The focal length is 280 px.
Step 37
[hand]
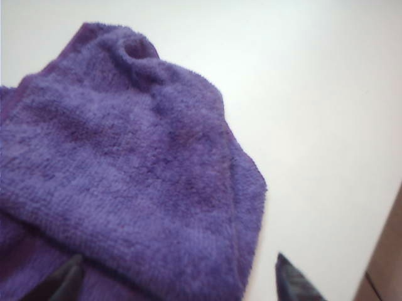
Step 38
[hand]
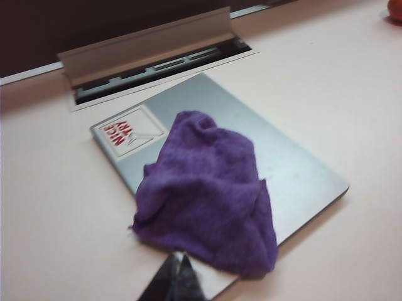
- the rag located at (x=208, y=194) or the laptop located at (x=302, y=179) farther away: the laptop
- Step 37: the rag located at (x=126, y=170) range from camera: 15.7 cm
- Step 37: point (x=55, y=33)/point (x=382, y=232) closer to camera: point (x=382, y=232)
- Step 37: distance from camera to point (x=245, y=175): 17.9 cm
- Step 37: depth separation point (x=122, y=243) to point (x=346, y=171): 9.8 cm
